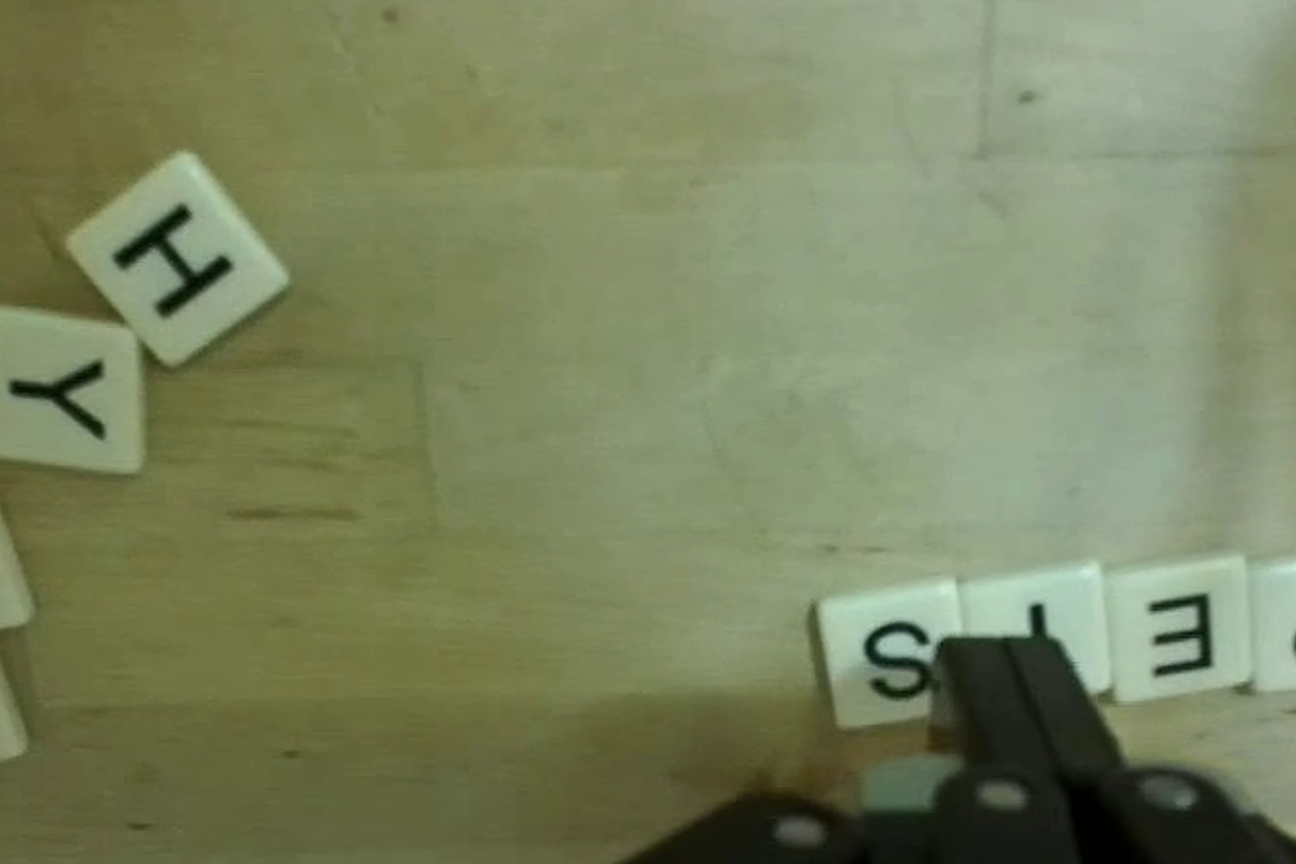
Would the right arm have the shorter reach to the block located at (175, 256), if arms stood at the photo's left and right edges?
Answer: no
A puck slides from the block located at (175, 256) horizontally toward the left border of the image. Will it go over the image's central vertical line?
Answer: no
